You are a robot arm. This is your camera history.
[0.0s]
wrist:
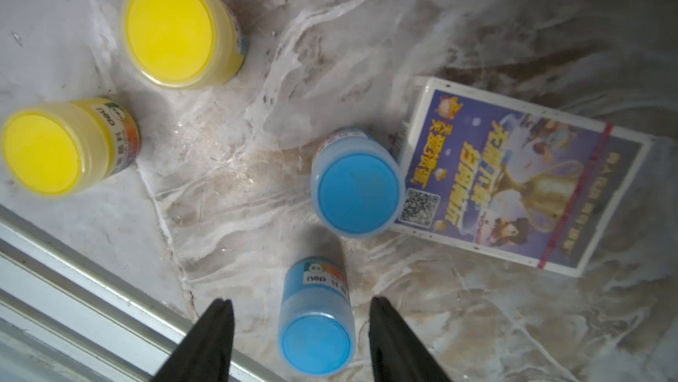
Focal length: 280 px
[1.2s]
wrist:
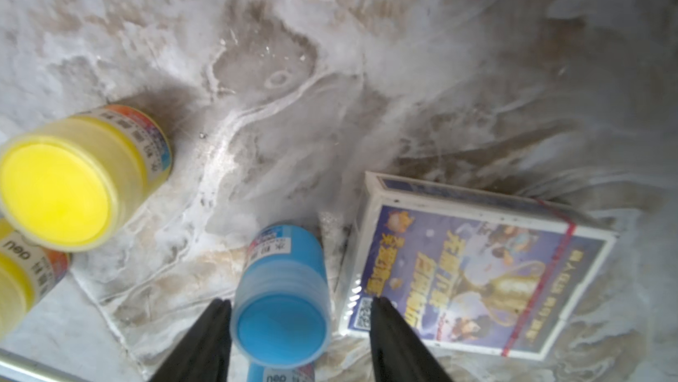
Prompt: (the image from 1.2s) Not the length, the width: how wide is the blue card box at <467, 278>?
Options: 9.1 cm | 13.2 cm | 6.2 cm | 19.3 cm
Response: 6.2 cm

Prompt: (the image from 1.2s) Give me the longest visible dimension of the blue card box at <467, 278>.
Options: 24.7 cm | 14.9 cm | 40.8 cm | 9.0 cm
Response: 9.0 cm

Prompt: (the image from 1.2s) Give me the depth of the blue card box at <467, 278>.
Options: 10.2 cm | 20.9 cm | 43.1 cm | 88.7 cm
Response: 10.2 cm

